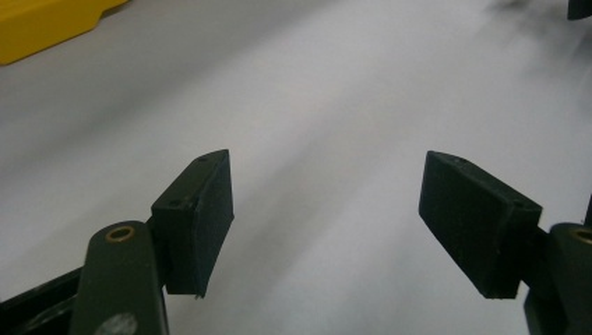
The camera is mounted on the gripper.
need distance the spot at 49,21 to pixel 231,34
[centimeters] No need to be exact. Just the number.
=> 10
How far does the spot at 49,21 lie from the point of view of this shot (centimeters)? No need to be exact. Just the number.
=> 16
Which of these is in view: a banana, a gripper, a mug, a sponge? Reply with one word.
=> Gripper
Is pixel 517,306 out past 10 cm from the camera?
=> Yes.
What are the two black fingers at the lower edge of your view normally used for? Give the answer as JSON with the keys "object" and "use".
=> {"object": "gripper fingers", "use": "grasping and holding objects"}
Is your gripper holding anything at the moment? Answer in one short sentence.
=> No, there is nothing between the gripper's fingers.
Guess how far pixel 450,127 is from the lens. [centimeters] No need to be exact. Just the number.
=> 21
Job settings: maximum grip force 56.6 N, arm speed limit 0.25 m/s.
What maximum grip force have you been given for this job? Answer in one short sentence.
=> The maximum grip force is 56.6 N.
